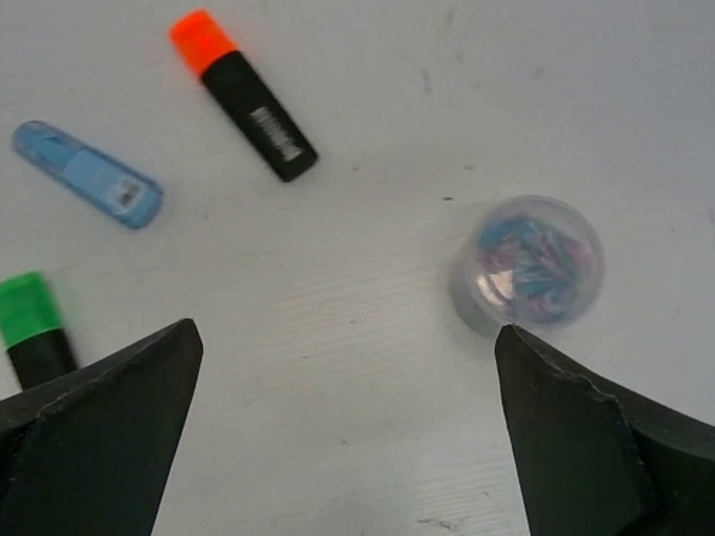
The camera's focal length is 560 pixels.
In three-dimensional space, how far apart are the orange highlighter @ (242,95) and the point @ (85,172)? 9 cm
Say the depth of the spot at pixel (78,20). 32 cm
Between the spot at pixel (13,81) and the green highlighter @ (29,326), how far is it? 14 cm
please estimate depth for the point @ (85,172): 28 cm
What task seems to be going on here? A gripper with open jaws is positioned over a table of small stationery items, probably to pick one up.
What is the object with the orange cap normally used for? It is normally used for marking or highlighting text on paper.
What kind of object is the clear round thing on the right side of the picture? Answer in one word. Container
